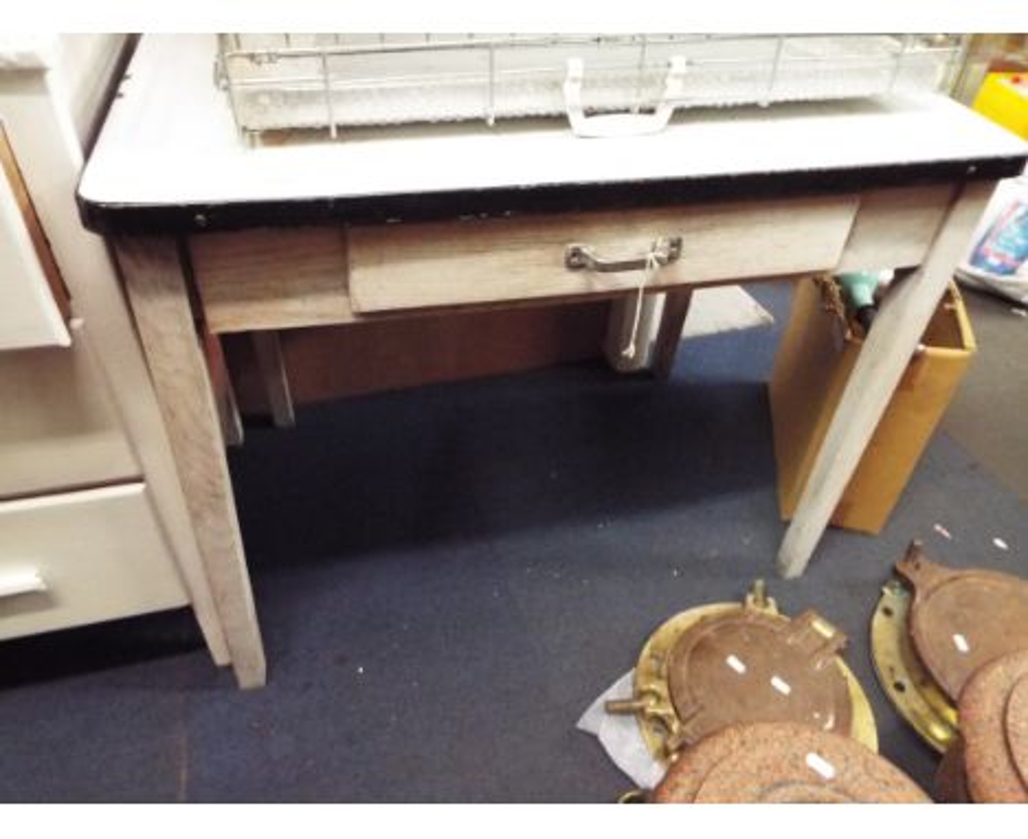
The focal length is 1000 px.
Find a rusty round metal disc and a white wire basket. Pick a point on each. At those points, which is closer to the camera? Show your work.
Rusty round metal disc: pixel (785, 769), depth: about 96.0 cm
White wire basket: pixel (559, 75), depth: about 110.8 cm
Compare the depths: 96.0 < 110.8
Closer: rusty round metal disc
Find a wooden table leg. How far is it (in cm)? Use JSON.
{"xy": [194, 435], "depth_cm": 117.4}
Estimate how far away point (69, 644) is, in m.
1.590
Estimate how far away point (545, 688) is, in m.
1.579
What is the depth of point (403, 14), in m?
1.074
